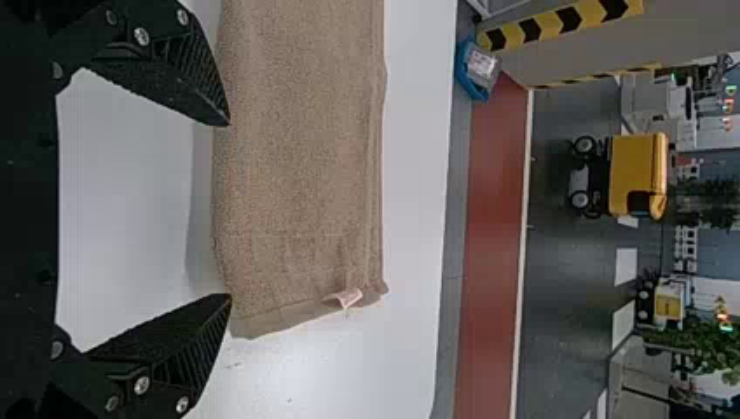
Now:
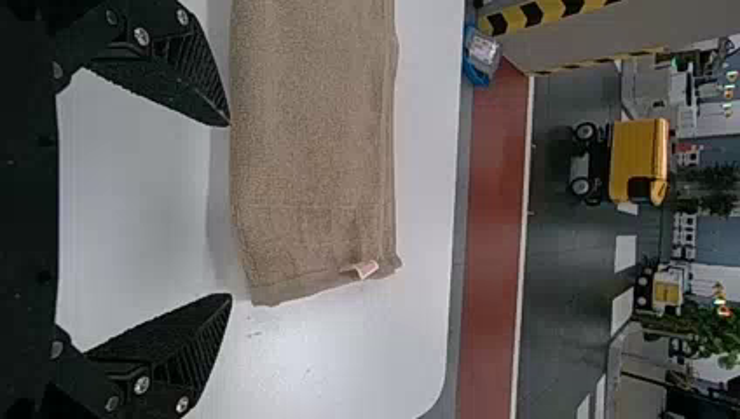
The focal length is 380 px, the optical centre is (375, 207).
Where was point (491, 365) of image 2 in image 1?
[489, 380]
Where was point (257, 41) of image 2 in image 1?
[240, 74]
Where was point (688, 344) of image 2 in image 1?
[691, 359]
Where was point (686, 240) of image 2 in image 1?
[688, 253]
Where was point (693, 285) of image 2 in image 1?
[695, 299]
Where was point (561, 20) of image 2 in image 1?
[559, 36]
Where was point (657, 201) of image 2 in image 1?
[656, 215]
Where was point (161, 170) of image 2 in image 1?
[140, 203]
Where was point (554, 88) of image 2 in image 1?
[553, 102]
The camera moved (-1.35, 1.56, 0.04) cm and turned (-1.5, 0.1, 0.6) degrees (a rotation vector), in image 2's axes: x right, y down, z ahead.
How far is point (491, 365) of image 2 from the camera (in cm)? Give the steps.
In image 1: (489, 380)
Lens distortion: small
Corrected for the turn = (489, 380) rotated by (1.5, -0.1, -0.6) degrees = (489, 367)
Parallax in x = 489 - 491 = -2 px, too small to triangulate
Depth by eye ≈ 251.3 cm
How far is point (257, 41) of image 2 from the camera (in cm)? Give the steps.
In image 1: (240, 74)
Lens distortion: small
Corrected for the turn = (240, 74) rotated by (1.5, -0.1, -0.6) degrees = (237, 64)
Parallax in y = 64 - 41 = 23 px
Pixels from centre = 64 - 207 = -143 px
Depth = (focal length · move down - pixels from centre · move ahead) / parallax = (380 · 1.56 - (-143) · 0.04) / 23 = (592.8 - (-5.72)) / 23 = 598.52 / 23 = 26.0 cm
